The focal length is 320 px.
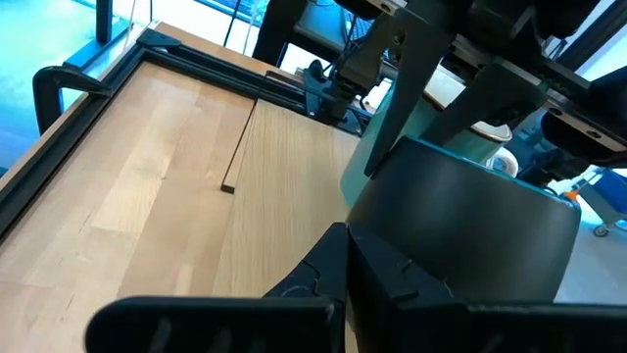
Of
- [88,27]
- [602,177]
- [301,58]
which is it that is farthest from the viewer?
[602,177]

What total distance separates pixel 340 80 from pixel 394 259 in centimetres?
56.2

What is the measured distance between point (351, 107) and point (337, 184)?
16.81 inches

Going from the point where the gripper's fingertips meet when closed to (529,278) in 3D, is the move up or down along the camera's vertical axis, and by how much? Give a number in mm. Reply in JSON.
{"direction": "down", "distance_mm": 22}

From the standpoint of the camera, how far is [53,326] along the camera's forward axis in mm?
247

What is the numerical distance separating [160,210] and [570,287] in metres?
3.03

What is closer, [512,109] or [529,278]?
[529,278]

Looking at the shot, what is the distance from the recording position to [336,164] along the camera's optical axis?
1.040ft

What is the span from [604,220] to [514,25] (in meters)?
3.95

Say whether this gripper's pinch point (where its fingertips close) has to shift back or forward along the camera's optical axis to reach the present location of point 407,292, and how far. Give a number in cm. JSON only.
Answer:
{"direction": "back", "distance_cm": 5.0}

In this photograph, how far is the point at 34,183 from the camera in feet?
1.01

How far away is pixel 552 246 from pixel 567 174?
2.863 feet

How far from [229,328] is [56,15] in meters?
2.62

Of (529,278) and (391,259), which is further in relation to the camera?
(529,278)

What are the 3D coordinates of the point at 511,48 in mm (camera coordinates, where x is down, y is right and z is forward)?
(-65, 97, 156)

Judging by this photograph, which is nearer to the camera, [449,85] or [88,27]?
[449,85]

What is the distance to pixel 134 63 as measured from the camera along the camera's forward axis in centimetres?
50.3

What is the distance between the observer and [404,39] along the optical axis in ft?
0.54

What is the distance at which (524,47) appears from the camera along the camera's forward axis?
0.510 feet

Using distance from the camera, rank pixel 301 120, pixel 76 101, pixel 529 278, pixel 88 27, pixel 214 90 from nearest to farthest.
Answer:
pixel 529 278, pixel 301 120, pixel 76 101, pixel 214 90, pixel 88 27

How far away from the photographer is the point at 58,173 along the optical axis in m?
0.34

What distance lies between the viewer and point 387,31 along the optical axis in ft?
1.68

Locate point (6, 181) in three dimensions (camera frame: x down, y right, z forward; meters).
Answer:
(0.002, -0.293, 0.297)

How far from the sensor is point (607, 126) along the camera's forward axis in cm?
15.2

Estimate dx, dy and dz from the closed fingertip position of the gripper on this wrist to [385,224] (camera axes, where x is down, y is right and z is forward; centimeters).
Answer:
(0.1, 2.1, 3.5)

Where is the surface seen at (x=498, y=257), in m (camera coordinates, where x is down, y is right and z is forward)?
(0.032, 0.074, 0.128)

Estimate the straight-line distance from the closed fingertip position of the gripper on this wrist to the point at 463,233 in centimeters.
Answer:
5.6
